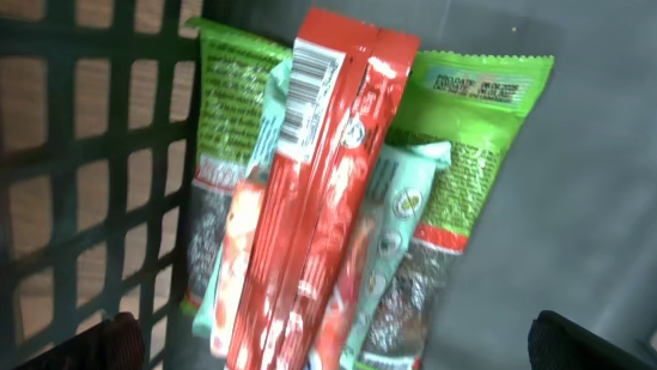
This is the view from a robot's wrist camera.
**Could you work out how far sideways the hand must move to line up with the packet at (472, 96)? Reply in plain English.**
The side offset from the fingertips to the packet at (472, 96) works out to 2.1 inches right.

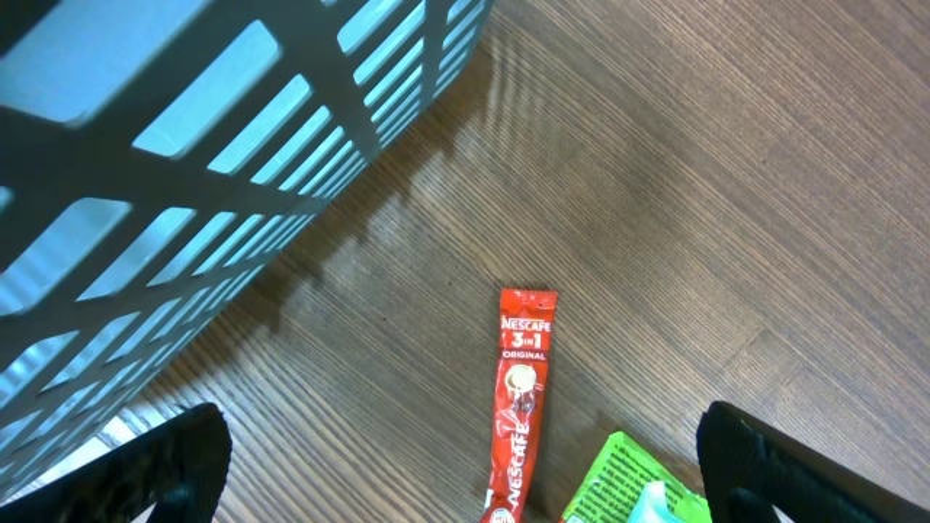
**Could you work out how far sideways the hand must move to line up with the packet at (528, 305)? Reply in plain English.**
The side offset from the fingertips to the packet at (528, 305) works out to 1.5 inches right.

